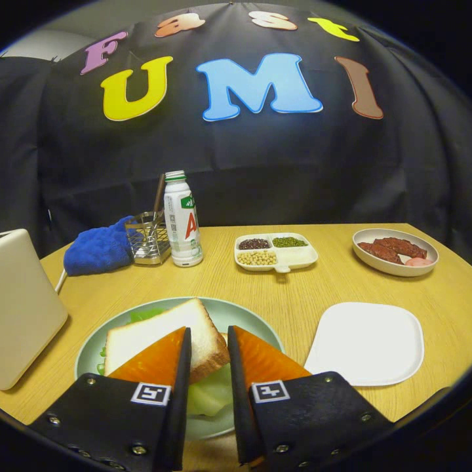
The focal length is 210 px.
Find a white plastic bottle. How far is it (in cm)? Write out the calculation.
Pixel: (183, 220)
Opposite edges: (165, 221), (196, 217)
Size in pixels = sqrt((196 - 165)^2 + (221 - 217)^2) = 31 px
Real size ≈ 5.9 cm
Depth = focal length * real size / size in pixels = 210 * 5.9 / 31 = 40.0 cm
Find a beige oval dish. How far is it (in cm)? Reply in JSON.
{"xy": [394, 252], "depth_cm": 31.0}
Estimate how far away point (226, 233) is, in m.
0.59
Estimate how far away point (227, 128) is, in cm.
52.8
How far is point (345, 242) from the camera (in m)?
0.42
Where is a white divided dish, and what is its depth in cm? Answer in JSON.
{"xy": [276, 253], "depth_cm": 40.1}
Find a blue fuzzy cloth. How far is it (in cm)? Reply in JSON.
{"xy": [98, 248], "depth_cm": 41.5}
